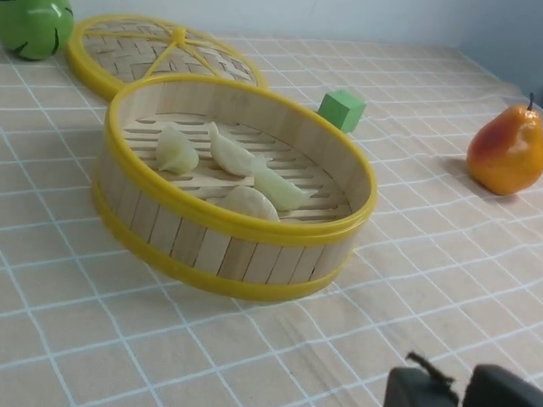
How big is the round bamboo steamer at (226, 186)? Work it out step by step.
Actual size ≈ 19.9 cm
Edges: (105, 136), (354, 239)
Size in the image = √((354 - 105)² + (239 - 136)²) = 269 px
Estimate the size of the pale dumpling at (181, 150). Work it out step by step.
Actual size ≈ 3.3 cm
Edges: (157, 145), (198, 155)
Size in the image = √((198 - 157)² + (155 - 145)²) = 42 px
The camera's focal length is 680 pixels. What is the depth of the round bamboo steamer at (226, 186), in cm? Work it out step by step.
Distance = focal length · actual size / size in the image = 680 · 19.9 / 269 = 50.3 cm
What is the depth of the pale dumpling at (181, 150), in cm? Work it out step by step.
Distance = focal length · actual size / size in the image = 680 · 3.3 / 42 = 53.4 cm
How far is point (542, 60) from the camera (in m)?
1.25
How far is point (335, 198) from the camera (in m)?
0.57
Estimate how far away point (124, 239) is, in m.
0.51
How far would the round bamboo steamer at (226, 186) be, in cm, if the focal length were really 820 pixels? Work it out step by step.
Distance = focal length · actual size / size in the image = 820 · 19.9 / 269 = 60.7 cm
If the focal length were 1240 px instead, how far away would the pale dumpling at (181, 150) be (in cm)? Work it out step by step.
Distance = focal length · actual size / size in the image = 1240 · 3.3 / 42 = 97.4 cm
